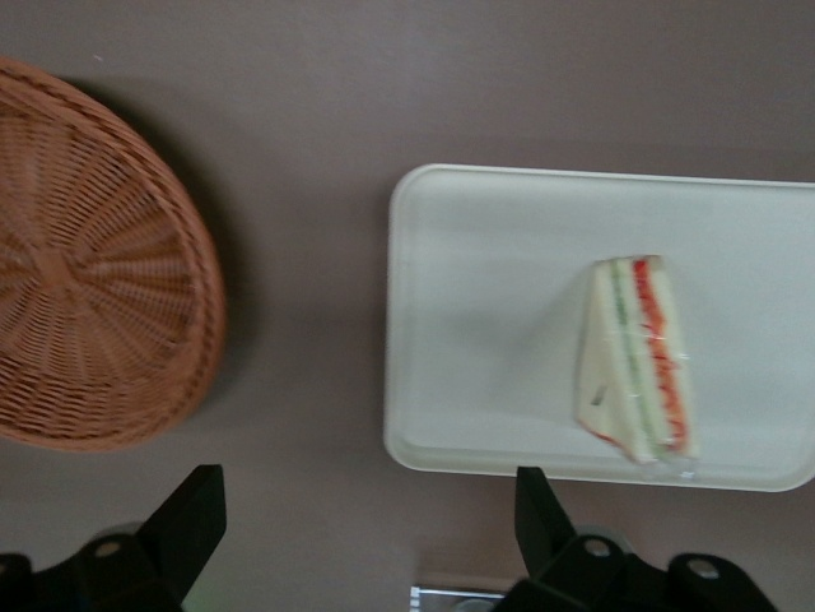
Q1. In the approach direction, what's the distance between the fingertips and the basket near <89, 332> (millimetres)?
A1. 252 millimetres.

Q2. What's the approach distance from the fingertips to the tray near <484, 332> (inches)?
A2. 9.3 inches.

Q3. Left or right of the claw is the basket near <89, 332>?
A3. Left.

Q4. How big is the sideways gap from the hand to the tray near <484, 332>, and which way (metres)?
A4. 0.073 metres to the right.

